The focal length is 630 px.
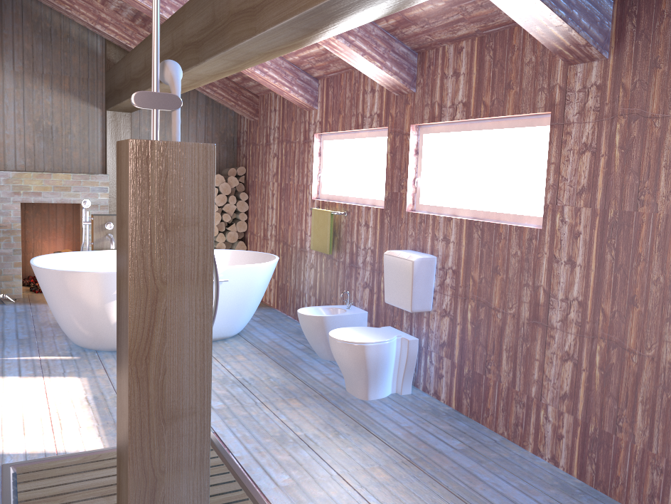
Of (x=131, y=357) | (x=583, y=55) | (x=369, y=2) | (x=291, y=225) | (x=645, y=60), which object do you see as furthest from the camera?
(x=291, y=225)

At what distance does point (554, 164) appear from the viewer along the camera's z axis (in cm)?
311

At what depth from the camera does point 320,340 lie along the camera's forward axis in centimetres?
466

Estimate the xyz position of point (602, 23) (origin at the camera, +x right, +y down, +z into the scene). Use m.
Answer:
(1.17, -1.00, 2.77)

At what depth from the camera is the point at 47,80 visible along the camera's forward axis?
654cm

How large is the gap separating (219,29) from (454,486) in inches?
98.2

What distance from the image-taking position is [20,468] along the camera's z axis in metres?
2.88

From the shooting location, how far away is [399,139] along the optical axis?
14.3 ft

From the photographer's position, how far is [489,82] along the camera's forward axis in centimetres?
352

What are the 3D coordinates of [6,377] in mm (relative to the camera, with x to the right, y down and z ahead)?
(-2150, 819, 4102)

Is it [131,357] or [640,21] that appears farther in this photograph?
[640,21]

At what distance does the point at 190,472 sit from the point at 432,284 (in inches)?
91.8

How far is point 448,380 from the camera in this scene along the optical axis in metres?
3.92

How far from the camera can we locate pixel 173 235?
1893 mm

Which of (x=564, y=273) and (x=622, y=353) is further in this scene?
(x=564, y=273)

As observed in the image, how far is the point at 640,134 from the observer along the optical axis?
2686 millimetres

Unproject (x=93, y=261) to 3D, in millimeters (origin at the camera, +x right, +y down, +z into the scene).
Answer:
(-2097, 83, 5446)

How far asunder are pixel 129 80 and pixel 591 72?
3978 mm

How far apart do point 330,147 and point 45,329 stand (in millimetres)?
2909

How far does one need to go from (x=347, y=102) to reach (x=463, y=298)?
2043 mm

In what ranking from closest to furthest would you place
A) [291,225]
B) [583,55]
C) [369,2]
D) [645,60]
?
1. [369,2]
2. [645,60]
3. [583,55]
4. [291,225]

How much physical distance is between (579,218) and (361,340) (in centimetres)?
150

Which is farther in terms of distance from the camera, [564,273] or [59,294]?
[59,294]
